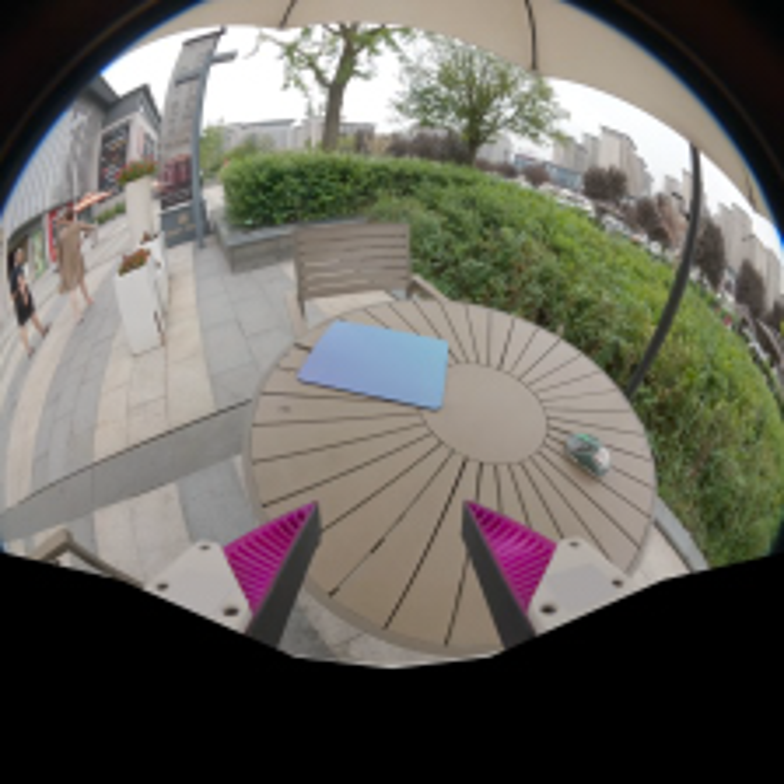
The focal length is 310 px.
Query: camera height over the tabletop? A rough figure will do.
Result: 0.37 meters
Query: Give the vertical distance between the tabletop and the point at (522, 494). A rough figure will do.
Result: 0.00 meters
